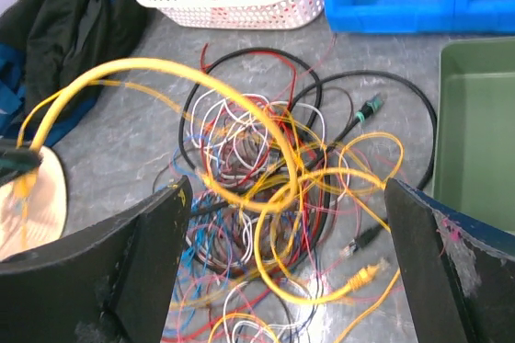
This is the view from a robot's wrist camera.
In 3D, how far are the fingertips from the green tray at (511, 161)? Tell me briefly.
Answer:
It measures 299 mm.
